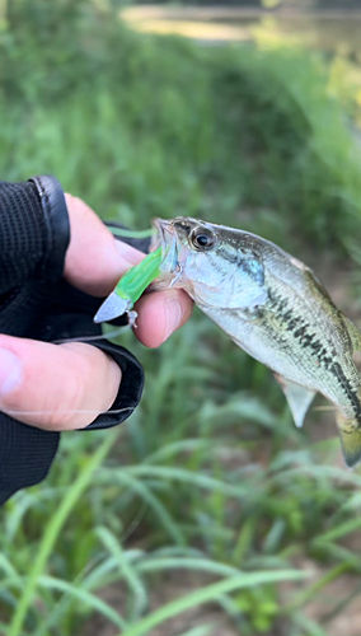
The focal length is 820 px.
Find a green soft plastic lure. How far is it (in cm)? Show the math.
Position in the image: (130, 289)
Endpoints: (99, 322), (160, 248)
Span in the image = √((160 - 99)² + (322 - 248)²) = 96 px
True span ≈ 2.8 cm
Depth = focal length × true span / span in the image = 820 × 2.8 / 96 = 23.9 cm
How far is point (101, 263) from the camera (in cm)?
28.2
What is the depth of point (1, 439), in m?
0.252
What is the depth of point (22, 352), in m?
0.232
